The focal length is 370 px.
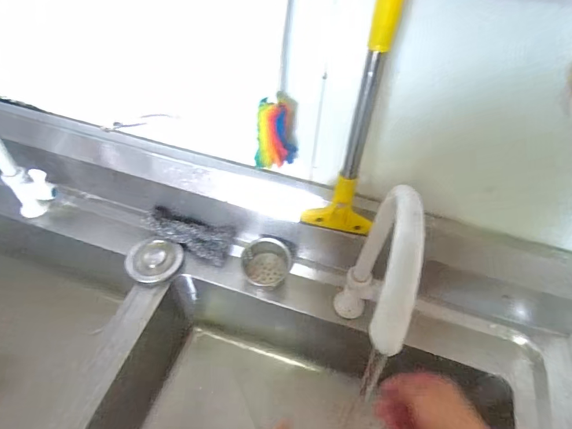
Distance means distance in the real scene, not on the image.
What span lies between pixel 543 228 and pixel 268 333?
44.6 centimetres

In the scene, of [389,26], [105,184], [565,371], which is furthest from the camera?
[105,184]

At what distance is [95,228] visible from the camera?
0.683 m

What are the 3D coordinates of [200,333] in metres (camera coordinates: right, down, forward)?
(-0.167, 0.230, 0.721)

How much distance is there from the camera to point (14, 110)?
572 millimetres

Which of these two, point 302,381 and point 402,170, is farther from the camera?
point 302,381

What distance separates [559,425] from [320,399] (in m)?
0.358

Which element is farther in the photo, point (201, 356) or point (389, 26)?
point (201, 356)

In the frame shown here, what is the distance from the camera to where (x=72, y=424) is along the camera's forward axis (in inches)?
17.33

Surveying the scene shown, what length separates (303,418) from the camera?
0.656 metres

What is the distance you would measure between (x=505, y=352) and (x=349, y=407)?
28.4 cm

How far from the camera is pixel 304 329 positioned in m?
0.649

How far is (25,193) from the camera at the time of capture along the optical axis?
62.6 centimetres

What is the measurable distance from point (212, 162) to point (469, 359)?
0.480 m

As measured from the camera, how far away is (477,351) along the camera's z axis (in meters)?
0.559

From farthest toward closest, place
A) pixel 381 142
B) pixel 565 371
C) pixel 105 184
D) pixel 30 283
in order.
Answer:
pixel 30 283, pixel 105 184, pixel 565 371, pixel 381 142

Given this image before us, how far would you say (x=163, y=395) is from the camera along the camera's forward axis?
2.055ft

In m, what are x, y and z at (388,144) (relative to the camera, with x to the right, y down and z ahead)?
(0.121, -0.082, 0.438)

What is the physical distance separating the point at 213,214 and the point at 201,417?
1.079 ft

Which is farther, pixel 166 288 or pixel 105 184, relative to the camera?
pixel 105 184

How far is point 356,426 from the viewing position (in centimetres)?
65.1

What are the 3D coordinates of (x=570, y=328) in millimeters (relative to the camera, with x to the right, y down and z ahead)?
(410, 164, 536)

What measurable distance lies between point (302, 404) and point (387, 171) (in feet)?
1.493
